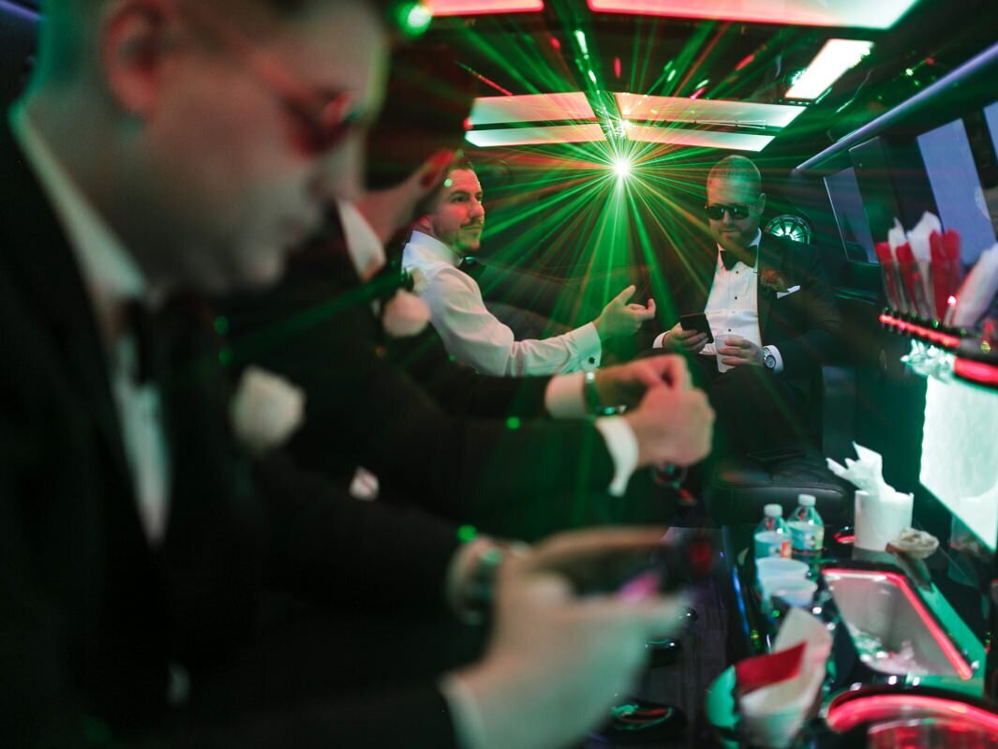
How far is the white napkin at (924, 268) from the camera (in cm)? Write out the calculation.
Endpoints: (925, 211), (924, 318)
Physical span: about 25.7 cm
Apparent span = sqrt((925 - 924)^2 + (318 - 211)^2) = 107 px
Focal length: about 790 px
Distance = focal length * physical span / apparent span = 790 * 25.7 / 107 = 189.7 cm
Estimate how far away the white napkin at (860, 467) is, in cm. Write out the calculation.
Endpoints: (827, 457), (884, 493)
Physical span: about 20.0 cm
Apparent span = sqrt((884 - 827)^2 + (493 - 457)^2) = 67 px
Distance = focal length * physical span / apparent span = 790 * 20.0 / 67 = 235.8 cm
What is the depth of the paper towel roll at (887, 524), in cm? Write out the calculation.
Endpoints: (882, 490), (882, 551)
Physical span: about 17.6 cm
Apparent span = 551 - 490 = 61 px
Distance = focal length * physical span / apparent span = 790 * 17.6 / 61 = 227.9 cm
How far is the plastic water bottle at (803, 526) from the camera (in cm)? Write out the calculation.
Endpoints: (800, 493), (812, 559)
Physical span: about 18.5 cm
Apparent span = sqrt((812 - 800)^2 + (559 - 493)^2) = 67 px
Distance = focal length * physical span / apparent span = 790 * 18.5 / 67 = 218.1 cm
